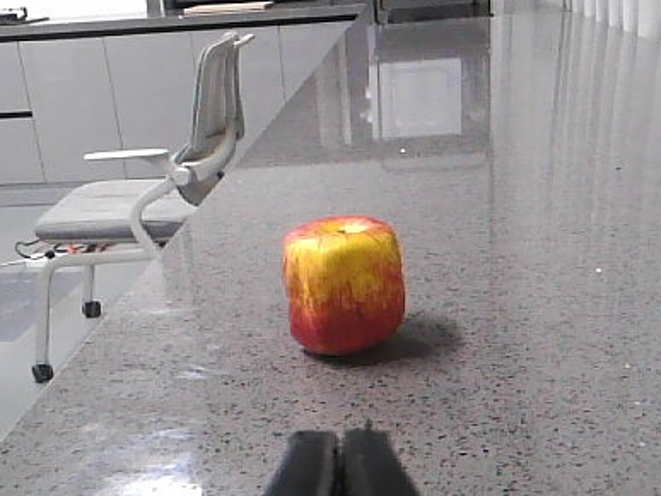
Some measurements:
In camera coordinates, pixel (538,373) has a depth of 41.1 centimeters.
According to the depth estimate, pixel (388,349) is 44.9 centimeters from the camera.
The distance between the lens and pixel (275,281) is 56.4 centimeters.
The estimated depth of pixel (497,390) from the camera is 39.7 centimeters.
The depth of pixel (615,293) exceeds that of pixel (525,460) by 16.2 centimeters.
